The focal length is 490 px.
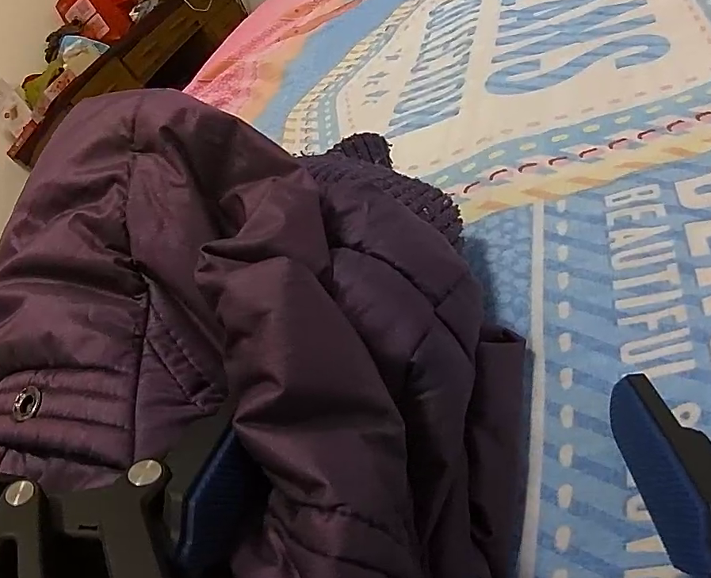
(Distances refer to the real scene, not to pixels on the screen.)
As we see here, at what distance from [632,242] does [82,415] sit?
6.49 inches

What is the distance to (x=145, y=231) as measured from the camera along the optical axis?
0.119 metres

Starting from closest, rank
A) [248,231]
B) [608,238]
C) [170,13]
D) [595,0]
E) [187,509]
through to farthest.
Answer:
[187,509], [248,231], [608,238], [595,0], [170,13]

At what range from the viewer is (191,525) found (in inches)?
2.79

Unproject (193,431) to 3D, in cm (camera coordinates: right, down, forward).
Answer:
(-3.3, 2.8, 9.1)

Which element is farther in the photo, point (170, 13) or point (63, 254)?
point (170, 13)

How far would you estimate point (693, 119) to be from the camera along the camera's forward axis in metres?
0.144

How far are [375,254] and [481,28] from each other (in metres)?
0.240

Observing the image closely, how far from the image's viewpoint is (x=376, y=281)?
0.109 metres

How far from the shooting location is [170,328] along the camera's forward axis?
11.7cm

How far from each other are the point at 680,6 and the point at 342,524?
273 millimetres

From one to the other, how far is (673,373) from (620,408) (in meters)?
0.023

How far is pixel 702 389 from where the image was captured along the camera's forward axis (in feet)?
0.322

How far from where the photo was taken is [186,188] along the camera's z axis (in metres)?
0.123

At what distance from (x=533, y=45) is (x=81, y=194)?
23.4cm

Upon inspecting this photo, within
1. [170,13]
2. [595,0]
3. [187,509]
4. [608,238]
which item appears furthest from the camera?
[170,13]

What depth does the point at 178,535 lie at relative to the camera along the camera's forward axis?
0.225 feet

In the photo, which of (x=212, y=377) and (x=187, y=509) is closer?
(x=187, y=509)

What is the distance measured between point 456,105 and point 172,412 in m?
0.201

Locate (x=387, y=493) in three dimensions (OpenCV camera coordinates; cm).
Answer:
(0.5, 3.7, 8.3)

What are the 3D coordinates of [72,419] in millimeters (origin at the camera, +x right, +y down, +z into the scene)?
(-73, 34, 107)

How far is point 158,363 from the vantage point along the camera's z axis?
0.376 feet

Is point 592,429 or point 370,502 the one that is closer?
point 370,502
